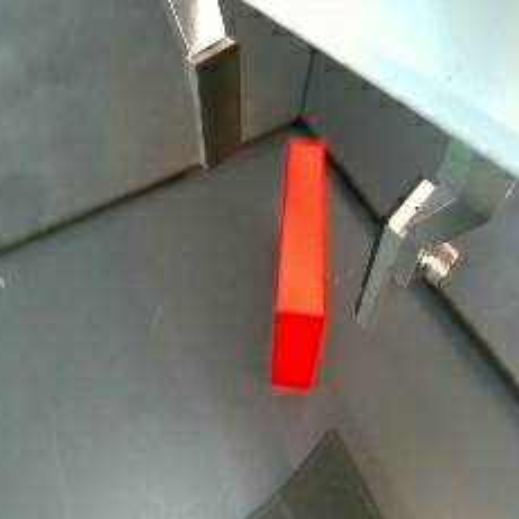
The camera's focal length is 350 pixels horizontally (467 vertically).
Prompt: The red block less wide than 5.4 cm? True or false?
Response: True.

